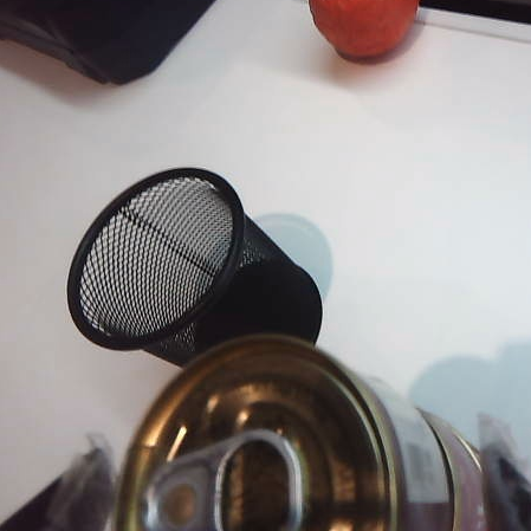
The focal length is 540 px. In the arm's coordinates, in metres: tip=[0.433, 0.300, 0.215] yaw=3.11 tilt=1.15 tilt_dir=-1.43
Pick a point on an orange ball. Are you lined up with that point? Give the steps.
Orange ball: pixel (363, 4)
Going straight down, the gripper lands at: (294, 454)
Gap right in the image ≈ -0.026 m (measured in the arm's xy plane; from this camera angle, the point appears right of the landing spot)
Gap up in the image ≈ 0.291 m
Image right, in the arm's axes = (cos(yaw), sin(yaw)) = (cos(3.11), sin(3.11)) = (-1.000, 0.032)
Image up, in the arm's axes = (-sin(yaw), cos(yaw)) = (-0.032, -1.000)
Move = gap right × image right + gap up × image up = -0.026 × (-1.000, 0.032) + 0.291 × (-0.032, -1.000) = (0.017, -0.292) m
New position = tip + move = (0.433, 0.300) + (0.017, -0.292) = (0.450, 0.008) m
Length of the move = √(0.017² + (-0.292)²) = 0.292 m
Lined up (within 0.02 m)? 0.292 ≥ 0.02, so no
